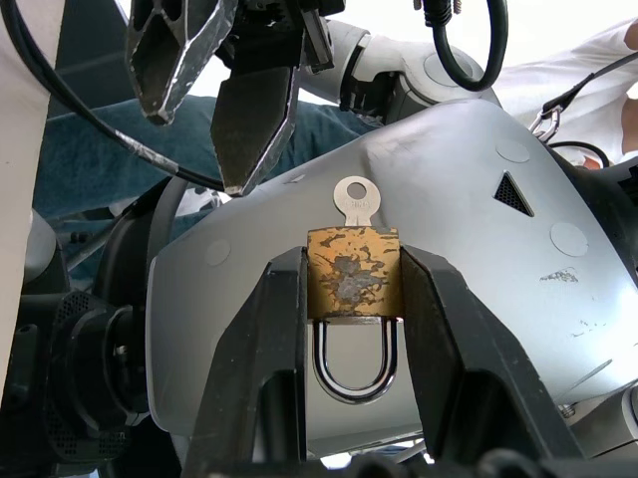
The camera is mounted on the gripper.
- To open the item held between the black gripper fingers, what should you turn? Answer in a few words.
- the key inserted in it
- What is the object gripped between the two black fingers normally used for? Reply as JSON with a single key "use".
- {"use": "locking things securely"}
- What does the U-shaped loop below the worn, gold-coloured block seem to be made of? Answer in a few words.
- shiny silvery metal
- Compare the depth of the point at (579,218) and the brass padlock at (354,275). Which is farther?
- The point at (579,218)
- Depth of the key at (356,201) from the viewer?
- About 4.5 inches
